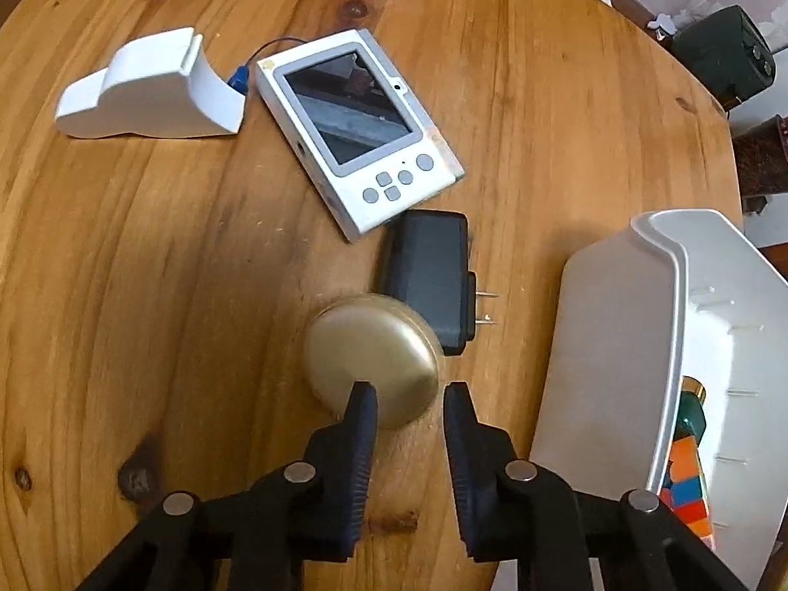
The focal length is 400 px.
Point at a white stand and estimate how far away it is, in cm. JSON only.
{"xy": [157, 88], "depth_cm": 10.7}
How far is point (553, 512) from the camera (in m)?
0.064
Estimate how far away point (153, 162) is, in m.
0.145
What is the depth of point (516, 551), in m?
0.064
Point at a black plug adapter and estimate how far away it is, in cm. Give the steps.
Position in the image: (426, 272)
Endpoints: (379, 281), (476, 283)
Size in the image = sqrt((476 - 379)^2 + (283 - 281)^2) = 97 px
Real size: about 3.9 cm
Depth = focal length * real size / size in the image = 400 * 3.9 / 97 = 16.1 cm
